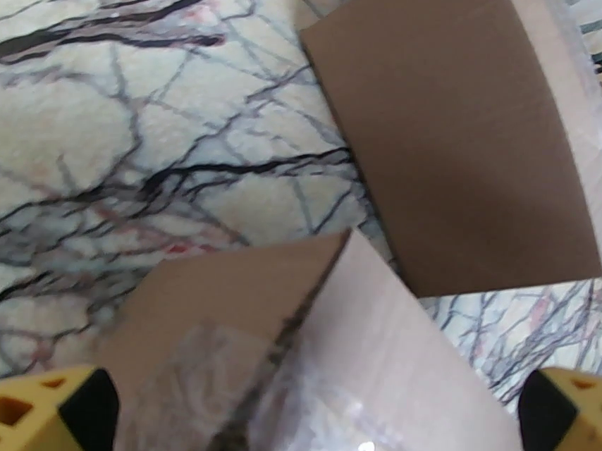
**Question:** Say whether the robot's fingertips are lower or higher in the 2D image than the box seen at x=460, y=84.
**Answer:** lower

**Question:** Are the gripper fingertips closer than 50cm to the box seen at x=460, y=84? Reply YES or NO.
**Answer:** YES

